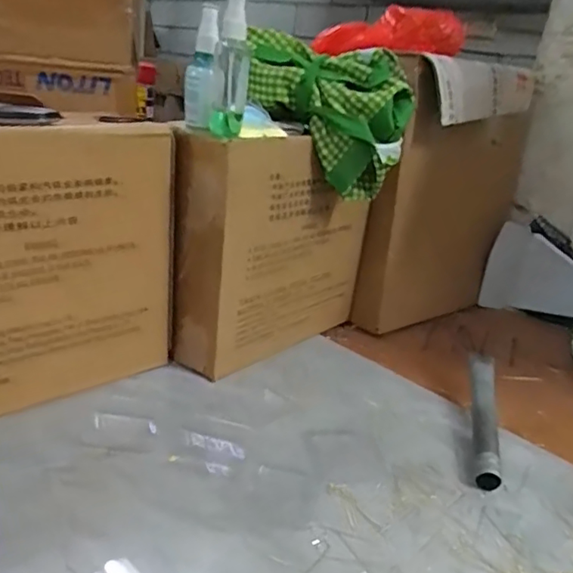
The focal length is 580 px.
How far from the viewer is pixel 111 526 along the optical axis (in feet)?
1.517

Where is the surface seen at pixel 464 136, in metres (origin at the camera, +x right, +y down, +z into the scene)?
(0.267, -0.225, 0.875)

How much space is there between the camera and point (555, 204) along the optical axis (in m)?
0.991

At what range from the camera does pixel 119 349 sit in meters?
0.647

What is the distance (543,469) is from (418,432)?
0.126 m

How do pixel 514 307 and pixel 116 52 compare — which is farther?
pixel 514 307

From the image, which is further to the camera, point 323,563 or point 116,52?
point 116,52

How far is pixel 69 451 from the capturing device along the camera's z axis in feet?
1.752

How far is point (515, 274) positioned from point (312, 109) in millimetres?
508

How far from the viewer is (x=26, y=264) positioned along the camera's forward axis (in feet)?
1.779

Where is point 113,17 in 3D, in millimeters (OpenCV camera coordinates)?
(-215, -333, 722)

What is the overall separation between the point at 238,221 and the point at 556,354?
555 millimetres

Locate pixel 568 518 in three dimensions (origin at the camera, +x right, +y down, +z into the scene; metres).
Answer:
(0.252, 0.208, 0.521)

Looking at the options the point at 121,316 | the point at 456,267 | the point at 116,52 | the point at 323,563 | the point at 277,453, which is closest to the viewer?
the point at 323,563

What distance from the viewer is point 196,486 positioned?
51.5cm

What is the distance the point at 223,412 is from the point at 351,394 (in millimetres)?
151

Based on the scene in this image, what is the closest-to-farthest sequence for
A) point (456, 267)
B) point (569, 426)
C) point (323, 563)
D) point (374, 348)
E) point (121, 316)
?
point (323, 563) → point (121, 316) → point (569, 426) → point (374, 348) → point (456, 267)

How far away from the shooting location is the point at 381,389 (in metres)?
0.690

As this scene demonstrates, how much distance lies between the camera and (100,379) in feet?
2.114

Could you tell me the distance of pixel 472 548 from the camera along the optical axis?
1.568ft

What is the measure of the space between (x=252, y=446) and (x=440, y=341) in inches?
14.93

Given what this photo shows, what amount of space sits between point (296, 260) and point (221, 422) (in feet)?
0.755

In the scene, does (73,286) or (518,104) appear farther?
(518,104)
